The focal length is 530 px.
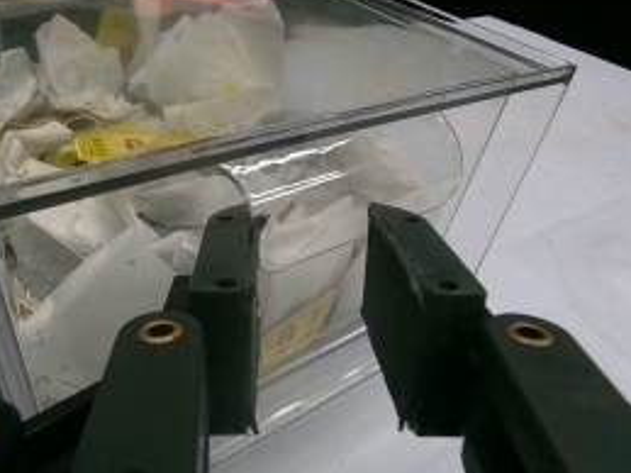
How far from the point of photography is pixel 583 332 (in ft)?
0.778

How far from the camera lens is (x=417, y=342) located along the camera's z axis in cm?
7.4

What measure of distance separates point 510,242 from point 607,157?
157mm

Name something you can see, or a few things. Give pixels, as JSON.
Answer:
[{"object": "box", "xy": [232, 171]}]

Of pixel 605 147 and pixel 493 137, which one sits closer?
pixel 493 137

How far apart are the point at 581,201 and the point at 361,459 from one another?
23.0 centimetres

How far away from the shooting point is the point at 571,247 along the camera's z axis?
0.288m

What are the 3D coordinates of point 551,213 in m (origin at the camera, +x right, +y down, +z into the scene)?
(0.131, -0.013, 0.311)

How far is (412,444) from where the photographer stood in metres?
0.179

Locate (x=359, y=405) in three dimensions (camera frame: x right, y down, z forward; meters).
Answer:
(0.015, 0.058, 0.186)

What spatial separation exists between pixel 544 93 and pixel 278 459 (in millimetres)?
131

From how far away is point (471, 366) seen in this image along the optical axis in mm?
73

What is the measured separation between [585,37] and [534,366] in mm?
1257

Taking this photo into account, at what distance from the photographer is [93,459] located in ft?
0.154

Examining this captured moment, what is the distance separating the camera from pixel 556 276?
0.266 m

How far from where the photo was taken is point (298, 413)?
0.581 ft

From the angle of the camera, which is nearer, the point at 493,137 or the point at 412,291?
the point at 412,291

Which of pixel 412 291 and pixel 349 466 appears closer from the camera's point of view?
pixel 412 291
